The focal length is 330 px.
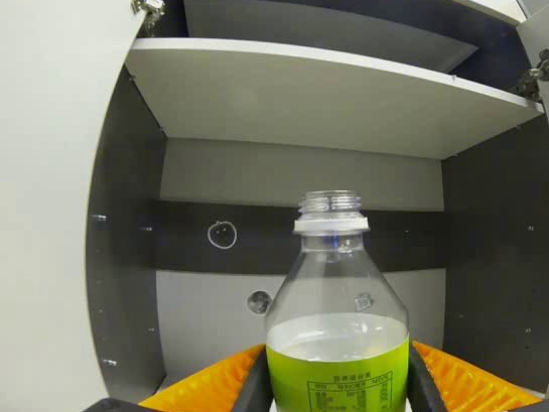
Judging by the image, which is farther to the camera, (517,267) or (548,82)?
(517,267)

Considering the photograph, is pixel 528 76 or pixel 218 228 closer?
pixel 528 76

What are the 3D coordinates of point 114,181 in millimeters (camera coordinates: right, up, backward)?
(-158, 24, -288)

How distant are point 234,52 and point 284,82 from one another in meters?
0.073

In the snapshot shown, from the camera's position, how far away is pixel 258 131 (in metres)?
0.466

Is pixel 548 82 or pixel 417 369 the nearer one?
pixel 417 369

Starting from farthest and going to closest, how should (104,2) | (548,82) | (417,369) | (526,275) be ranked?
1. (526,275)
2. (548,82)
3. (104,2)
4. (417,369)

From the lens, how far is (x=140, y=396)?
29.3cm

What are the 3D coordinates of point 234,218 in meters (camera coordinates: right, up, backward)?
(-0.062, -0.021, -0.493)

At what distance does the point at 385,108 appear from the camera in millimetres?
365

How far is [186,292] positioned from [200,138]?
0.272 metres

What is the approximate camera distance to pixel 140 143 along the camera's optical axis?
0.361 m

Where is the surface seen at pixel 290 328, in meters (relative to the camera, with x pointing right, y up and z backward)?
(0.004, -0.052, -0.112)

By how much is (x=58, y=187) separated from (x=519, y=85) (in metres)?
0.528

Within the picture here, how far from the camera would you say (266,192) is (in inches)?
19.84

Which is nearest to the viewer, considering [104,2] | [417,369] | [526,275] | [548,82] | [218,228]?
[417,369]

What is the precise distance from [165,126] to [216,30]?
0.629ft

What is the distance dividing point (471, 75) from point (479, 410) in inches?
22.45

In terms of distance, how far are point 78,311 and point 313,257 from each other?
187 millimetres

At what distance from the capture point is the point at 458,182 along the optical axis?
0.496m

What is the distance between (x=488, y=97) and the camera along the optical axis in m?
0.297

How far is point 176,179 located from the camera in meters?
0.493

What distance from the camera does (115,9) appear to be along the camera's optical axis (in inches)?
7.33
